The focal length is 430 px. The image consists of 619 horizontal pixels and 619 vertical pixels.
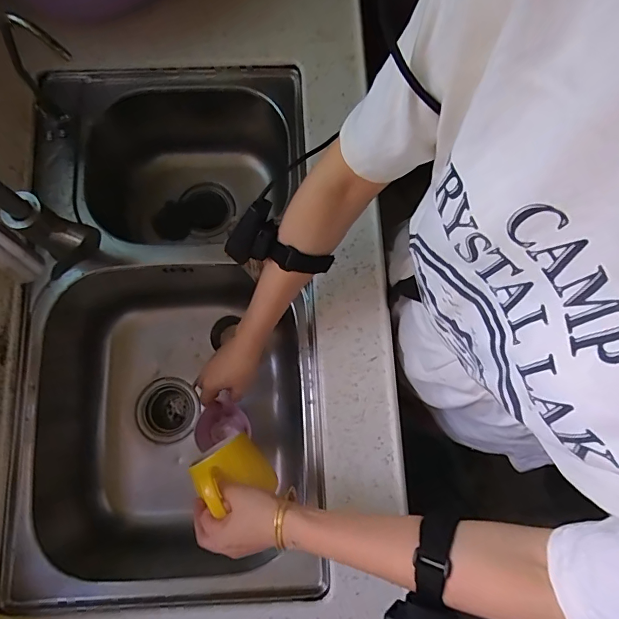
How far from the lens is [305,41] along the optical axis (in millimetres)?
652

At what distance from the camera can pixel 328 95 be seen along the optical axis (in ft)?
2.103

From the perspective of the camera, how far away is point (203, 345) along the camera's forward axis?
0.754 m

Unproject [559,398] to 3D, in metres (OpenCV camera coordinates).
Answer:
(0.140, 0.050, 0.253)

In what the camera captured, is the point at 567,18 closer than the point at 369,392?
Yes

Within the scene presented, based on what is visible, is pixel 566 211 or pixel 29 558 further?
pixel 29 558

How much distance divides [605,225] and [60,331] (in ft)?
2.065

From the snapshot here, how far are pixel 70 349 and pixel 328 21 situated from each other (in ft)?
2.064

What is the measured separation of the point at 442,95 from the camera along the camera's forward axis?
281 mm

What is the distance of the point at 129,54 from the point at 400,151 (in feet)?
1.795

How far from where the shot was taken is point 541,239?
24.7 centimetres

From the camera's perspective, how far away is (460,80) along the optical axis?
269 mm

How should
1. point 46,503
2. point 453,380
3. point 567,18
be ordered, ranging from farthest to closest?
point 46,503, point 453,380, point 567,18

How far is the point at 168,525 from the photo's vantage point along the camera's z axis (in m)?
0.647

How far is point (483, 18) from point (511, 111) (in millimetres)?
51

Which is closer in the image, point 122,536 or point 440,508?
point 122,536

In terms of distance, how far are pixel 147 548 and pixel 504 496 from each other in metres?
0.852

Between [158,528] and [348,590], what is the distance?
30.4 centimetres

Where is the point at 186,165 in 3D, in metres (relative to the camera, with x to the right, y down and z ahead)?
(-0.222, -0.257, 0.760)

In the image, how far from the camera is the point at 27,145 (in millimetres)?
576

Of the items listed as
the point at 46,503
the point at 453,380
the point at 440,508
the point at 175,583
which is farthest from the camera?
the point at 440,508

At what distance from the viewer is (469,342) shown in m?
0.351

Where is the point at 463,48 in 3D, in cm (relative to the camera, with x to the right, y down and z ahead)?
(8.8, -15.0, 25.4)
